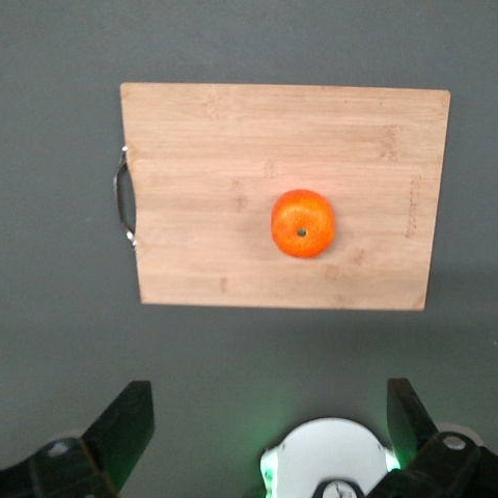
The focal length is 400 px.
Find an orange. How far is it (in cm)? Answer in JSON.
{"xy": [301, 217], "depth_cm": 38.2}
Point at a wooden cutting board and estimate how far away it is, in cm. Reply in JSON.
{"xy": [216, 150], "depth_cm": 41.6}
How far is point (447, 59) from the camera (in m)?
0.40
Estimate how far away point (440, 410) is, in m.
0.52
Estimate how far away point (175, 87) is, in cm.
39.9
